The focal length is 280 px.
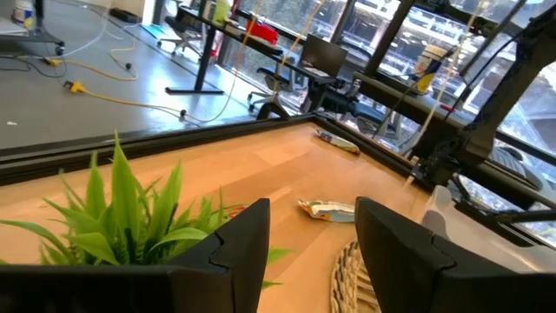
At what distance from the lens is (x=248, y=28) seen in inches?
91.02

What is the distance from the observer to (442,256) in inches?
2.37

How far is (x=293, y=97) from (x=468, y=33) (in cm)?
245.7

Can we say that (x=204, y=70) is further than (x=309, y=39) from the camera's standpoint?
Yes

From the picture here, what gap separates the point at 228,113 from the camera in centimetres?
298.5

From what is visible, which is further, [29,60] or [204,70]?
[204,70]

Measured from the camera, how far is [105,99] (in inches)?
89.22

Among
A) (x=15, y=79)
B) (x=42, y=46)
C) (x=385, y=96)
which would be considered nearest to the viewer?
(x=385, y=96)

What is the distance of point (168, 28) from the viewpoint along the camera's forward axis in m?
4.300

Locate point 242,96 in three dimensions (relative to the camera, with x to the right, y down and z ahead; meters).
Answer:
(-0.482, -0.796, 3.595)

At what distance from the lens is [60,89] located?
2.131m

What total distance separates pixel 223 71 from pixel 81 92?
217.6 centimetres

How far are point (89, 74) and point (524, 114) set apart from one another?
4383 mm

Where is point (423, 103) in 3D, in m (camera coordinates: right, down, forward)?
(0.526, -0.207, 1.030)

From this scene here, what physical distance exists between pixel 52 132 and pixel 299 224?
1933 mm

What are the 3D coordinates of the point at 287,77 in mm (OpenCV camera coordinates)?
(73, -912, 3151)

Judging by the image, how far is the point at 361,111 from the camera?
9.447ft

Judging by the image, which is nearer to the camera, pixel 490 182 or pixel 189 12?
pixel 490 182

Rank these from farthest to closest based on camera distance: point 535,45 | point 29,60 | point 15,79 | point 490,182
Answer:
point 29,60, point 15,79, point 490,182, point 535,45

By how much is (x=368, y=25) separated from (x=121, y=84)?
2739 mm

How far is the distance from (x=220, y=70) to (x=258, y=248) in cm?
433.0

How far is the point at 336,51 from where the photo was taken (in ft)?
7.673

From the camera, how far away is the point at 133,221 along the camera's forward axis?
116 millimetres
